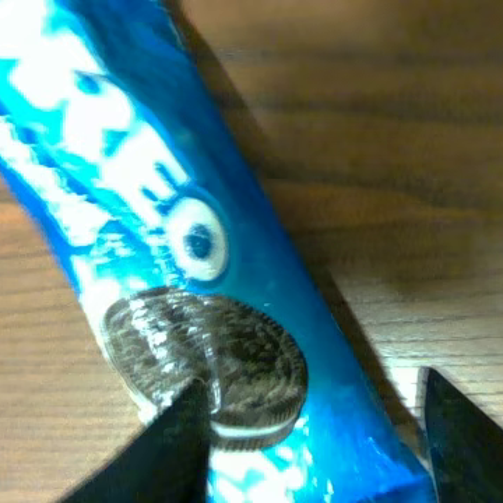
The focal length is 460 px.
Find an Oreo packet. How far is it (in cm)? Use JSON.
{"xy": [74, 90], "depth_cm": 8.9}
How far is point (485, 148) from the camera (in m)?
0.111
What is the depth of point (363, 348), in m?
0.122
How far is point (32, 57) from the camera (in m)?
0.088
